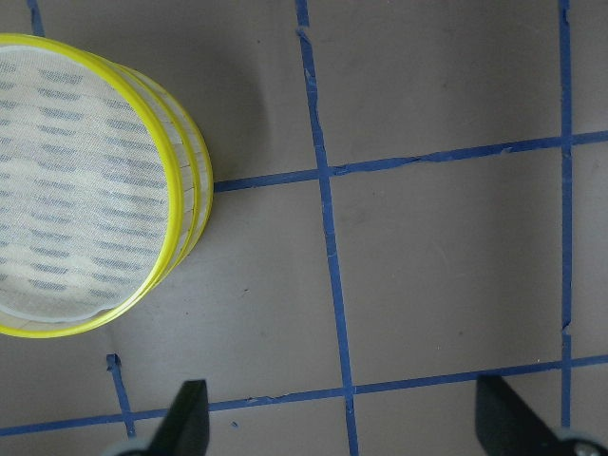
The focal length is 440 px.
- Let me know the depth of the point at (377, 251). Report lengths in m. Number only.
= 0.449
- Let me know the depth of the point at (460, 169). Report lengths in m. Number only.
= 0.431
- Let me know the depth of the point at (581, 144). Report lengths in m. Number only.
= 0.425
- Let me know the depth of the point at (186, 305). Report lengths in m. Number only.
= 0.462
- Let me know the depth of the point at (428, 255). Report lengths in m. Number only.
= 0.450
